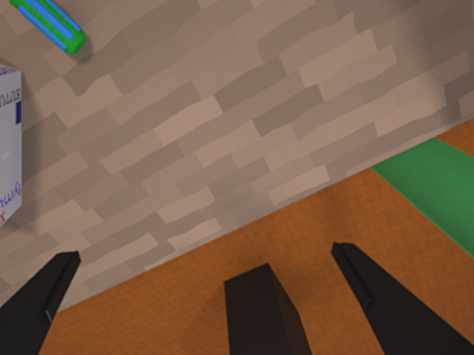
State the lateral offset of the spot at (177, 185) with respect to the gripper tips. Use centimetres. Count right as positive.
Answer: -2.5
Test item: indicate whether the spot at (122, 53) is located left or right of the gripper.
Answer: left
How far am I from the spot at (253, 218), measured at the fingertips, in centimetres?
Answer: 21.5
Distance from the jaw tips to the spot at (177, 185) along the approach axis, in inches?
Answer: 7.2
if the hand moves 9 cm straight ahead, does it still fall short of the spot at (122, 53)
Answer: yes
